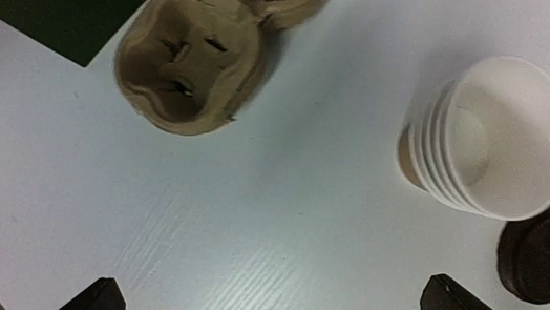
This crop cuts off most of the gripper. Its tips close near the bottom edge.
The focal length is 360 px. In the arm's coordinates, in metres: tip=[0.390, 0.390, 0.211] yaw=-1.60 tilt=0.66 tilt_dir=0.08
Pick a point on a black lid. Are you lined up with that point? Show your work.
Black lid: pixel (542, 249)
Where the gripper would land if it went straight down: (294, 226)
Offset right in the image: about 0.218 m
Offset up in the image: about -0.037 m
Image right, in the arm's axes = (cos(yaw), sin(yaw)) = (cos(-1.60), sin(-1.60)) = (-0.029, -1.000)
Image up, in the arm's axes = (-sin(yaw), cos(yaw)) = (1.000, -0.029)
Move = offset right * image right + offset up * image up = 0.218 * (-0.029, -1.000) + (-0.037) * (1.000, -0.029) = (-0.043, -0.217) m
New position = tip + move = (0.390, 0.390) + (-0.043, -0.217) = (0.347, 0.173) m
Length of the move = sqrt((-0.043)^2 + (-0.217)^2) = 0.221 m
Lined up (within 0.02 m)? 0.221 >= 0.02, so no
